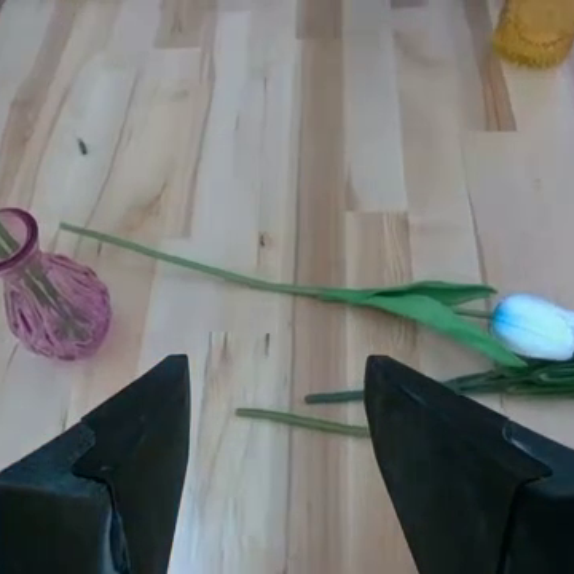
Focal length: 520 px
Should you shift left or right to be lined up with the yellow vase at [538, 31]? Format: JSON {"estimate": "right"}
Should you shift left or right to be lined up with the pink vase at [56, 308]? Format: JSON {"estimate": "left"}
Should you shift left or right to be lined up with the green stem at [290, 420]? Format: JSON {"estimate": "right"}
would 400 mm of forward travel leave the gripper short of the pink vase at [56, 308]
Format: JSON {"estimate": false}
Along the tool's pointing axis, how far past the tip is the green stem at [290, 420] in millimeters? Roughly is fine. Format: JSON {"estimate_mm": 164}
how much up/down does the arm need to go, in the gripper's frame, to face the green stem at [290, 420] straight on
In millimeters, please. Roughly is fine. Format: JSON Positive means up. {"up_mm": -120}
